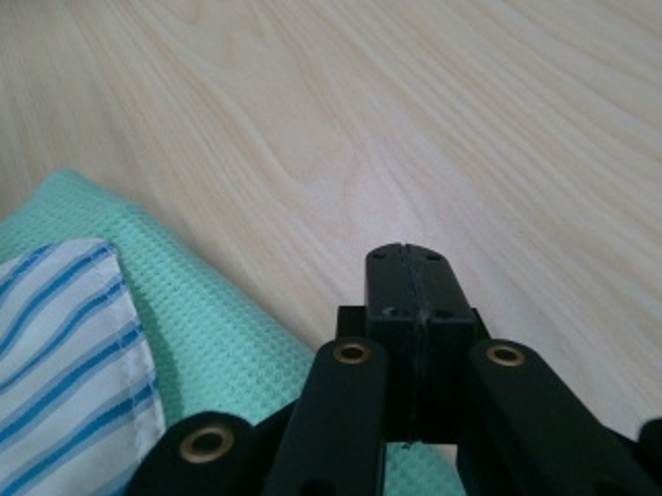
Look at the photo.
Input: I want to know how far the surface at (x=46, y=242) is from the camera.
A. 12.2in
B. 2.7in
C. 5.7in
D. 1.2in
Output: C.
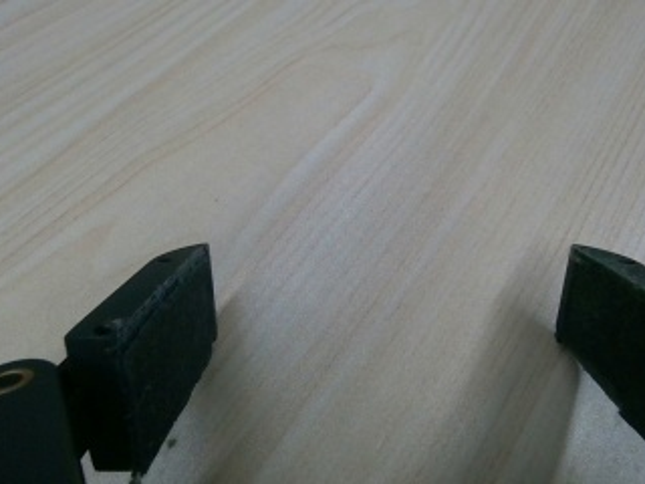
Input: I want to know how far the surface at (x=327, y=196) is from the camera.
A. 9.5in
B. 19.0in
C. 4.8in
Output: C.
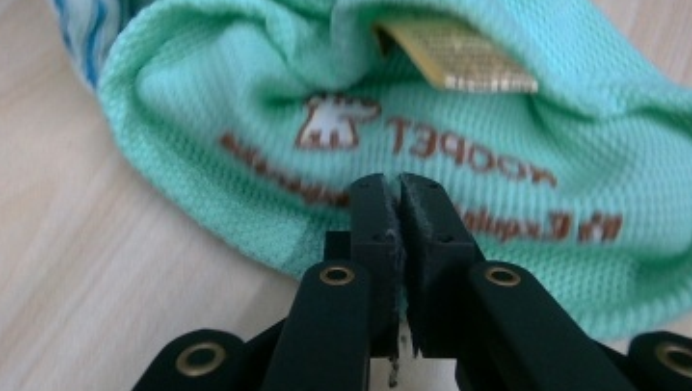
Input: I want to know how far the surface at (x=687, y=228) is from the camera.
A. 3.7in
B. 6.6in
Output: A.
